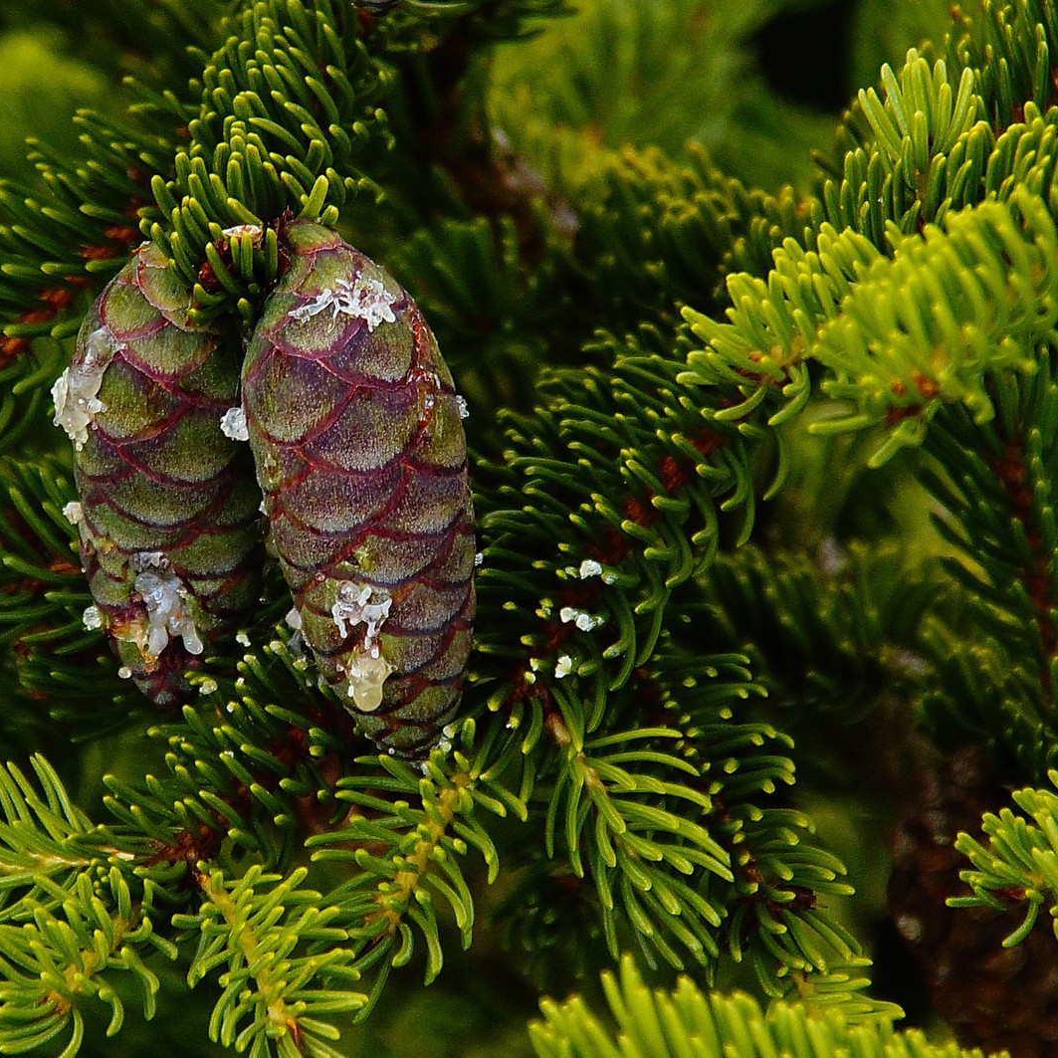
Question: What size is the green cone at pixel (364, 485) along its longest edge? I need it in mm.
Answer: 50 millimeters

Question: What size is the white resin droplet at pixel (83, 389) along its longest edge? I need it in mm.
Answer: 12 millimeters

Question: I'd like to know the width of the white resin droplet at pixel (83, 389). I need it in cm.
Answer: 0.6 centimeters

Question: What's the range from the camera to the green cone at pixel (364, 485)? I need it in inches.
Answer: 7.4 inches

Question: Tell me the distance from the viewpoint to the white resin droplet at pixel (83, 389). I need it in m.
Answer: 0.193 meters

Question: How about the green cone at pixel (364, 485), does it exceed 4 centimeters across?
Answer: No

